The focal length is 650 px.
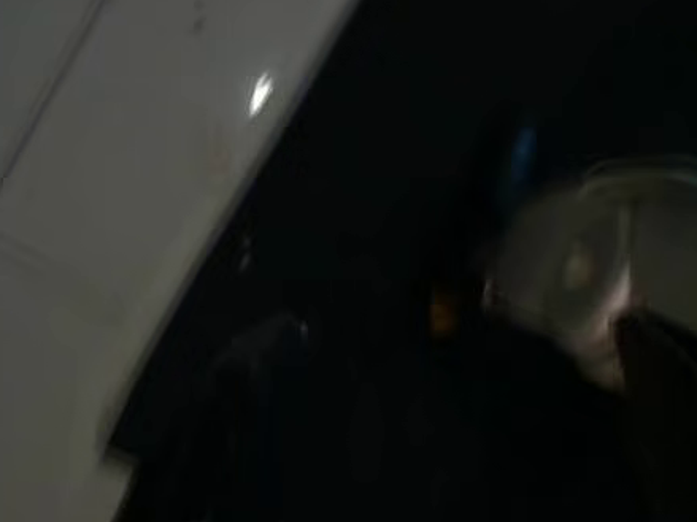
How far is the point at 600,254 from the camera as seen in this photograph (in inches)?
8.97

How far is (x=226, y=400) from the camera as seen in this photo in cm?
8.3

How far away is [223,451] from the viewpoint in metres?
0.08

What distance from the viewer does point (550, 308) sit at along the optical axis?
0.789 ft

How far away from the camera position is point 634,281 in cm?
22.0

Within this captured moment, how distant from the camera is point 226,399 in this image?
3.27 inches

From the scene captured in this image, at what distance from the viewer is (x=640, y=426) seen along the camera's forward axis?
92 millimetres

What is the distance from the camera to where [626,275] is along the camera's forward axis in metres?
0.22

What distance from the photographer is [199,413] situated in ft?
0.26
